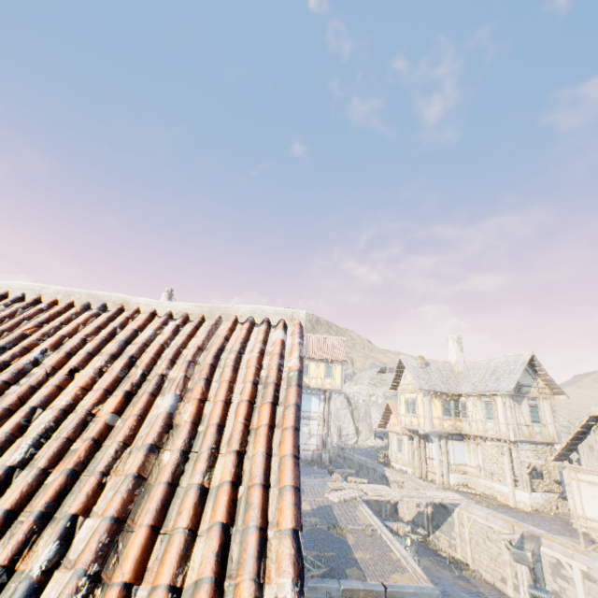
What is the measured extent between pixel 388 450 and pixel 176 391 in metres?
37.4

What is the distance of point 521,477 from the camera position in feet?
63.6

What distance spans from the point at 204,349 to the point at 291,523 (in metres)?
1.76

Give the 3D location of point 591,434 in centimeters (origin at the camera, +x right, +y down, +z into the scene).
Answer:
(1558, 718, 1591)

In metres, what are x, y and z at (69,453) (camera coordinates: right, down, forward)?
(-1.40, 0.95, 1.83)

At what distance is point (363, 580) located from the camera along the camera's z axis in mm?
9438

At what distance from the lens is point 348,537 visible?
12.6m

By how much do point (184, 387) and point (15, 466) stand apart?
1017mm

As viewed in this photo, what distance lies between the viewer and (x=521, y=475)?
63.8 ft

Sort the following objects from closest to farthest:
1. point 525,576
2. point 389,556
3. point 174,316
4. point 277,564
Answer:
point 277,564, point 174,316, point 389,556, point 525,576

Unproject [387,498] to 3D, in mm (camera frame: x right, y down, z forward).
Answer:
(5477, 12374, 18547)

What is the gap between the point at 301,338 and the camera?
3209 millimetres

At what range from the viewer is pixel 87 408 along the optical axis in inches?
81.8

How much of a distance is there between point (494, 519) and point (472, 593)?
12.2ft

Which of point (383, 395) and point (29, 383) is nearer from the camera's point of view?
point (29, 383)

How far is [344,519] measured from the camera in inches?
572

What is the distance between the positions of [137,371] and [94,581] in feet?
4.57

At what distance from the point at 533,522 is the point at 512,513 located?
1496 millimetres

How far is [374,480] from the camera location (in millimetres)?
29859

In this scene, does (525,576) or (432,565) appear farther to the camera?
(432,565)

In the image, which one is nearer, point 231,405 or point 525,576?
point 231,405

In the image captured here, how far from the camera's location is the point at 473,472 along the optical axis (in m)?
23.1

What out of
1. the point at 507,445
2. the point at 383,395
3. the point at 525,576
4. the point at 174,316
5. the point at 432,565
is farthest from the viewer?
the point at 383,395
